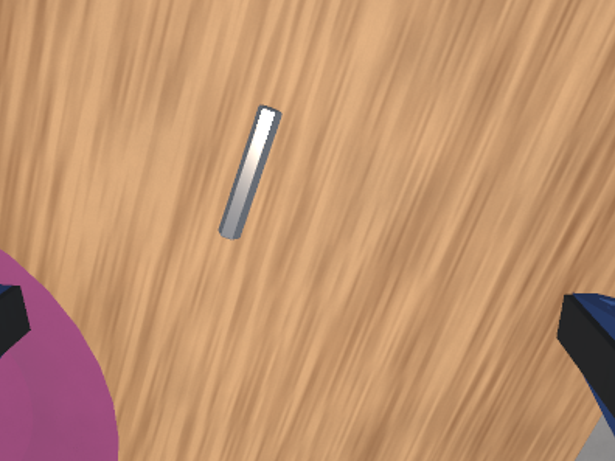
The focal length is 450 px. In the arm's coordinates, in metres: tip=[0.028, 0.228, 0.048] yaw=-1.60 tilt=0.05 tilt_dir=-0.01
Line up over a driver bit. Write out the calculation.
Driver bit: pixel (249, 171)
Spot straight below the gripper: (323, 187)
Offset right in the image ≈ -0.027 m
Offset up in the image ≈ 0.007 m
Image right, in the arm's axes = (cos(yaw), sin(yaw)) = (cos(-1.60), sin(-1.60)) = (-0.029, -1.000)
Image up, in the arm's axes = (-sin(yaw), cos(yaw)) = (1.000, -0.029)
Move = offset right * image right + offset up * image up = -0.027 * (-0.029, -1.000) + 0.007 * (1.000, -0.029) = (0.008, 0.027) m
New position = tip + move = (0.028, 0.228) + (0.008, 0.027) = (0.036, 0.255) m
Length of the move = sqrt(0.008^2 + 0.027^2) = 0.028 m
Lined up already (within 0.02 m)? 0.028 >= 0.02, so no
